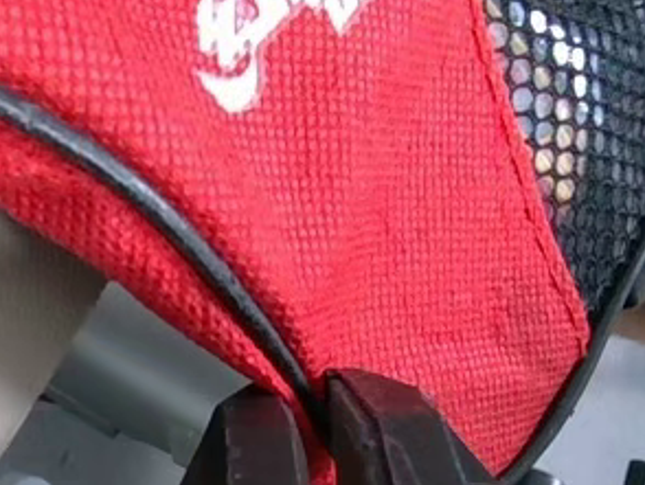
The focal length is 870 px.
(1) Find the distance between pixel <132, 273> and the camera. [centimeters]
Solution: Approx. 8.5 cm
(2) How much farther away does pixel <621, 224> sit than pixel <389, 398> in centimeters?
Solution: Approx. 8.2 cm
(3) How far does the red cloth at <176, 42> lie from the point of view of this shot in centimeters?
Solution: Approx. 9.1 cm
(4) What's the depth of pixel <288, 303> in this frame in centimeters?
Solution: Approx. 9.7 cm
